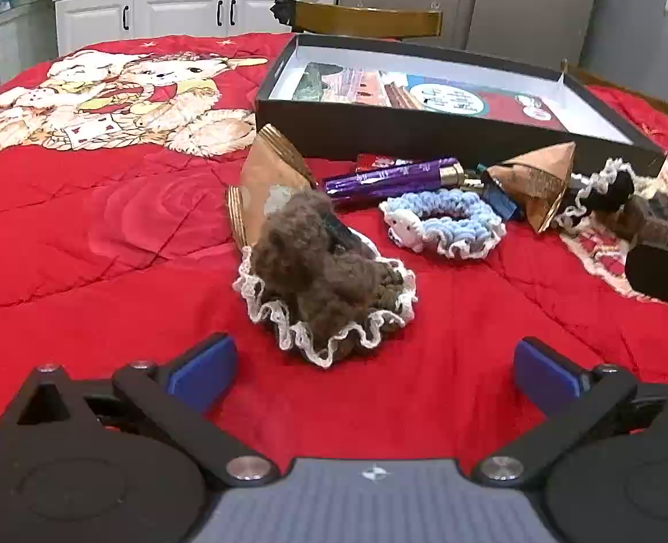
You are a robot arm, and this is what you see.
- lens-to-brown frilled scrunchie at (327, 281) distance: 0.148 m.
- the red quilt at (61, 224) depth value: 0.214 m.
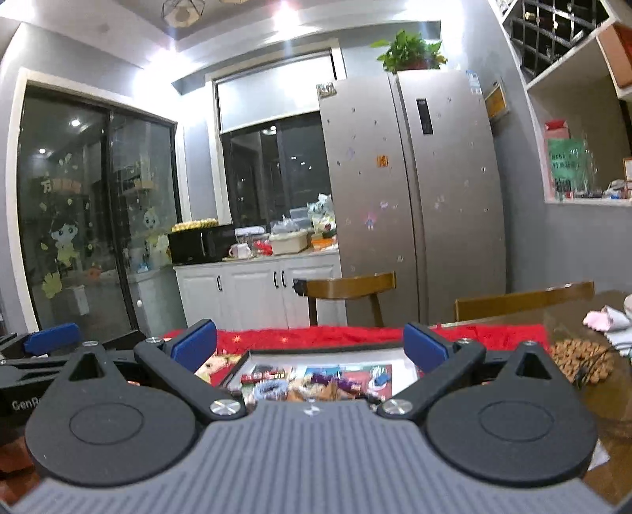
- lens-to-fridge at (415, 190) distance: 1.437 m.
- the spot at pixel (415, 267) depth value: 1.485 m.
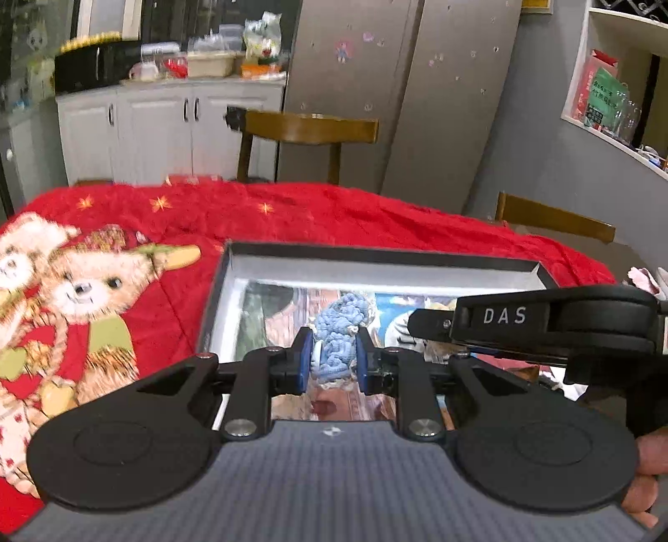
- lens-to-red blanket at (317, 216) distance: 0.369 m.
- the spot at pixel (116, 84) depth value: 1.172 m.
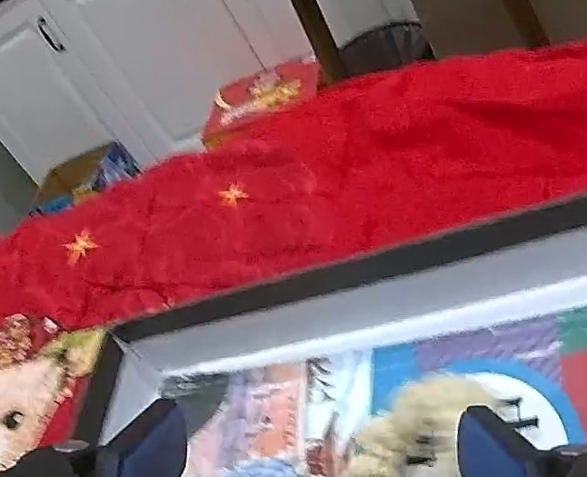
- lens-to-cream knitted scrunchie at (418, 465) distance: 0.216 m.
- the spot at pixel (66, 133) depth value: 2.021 m.
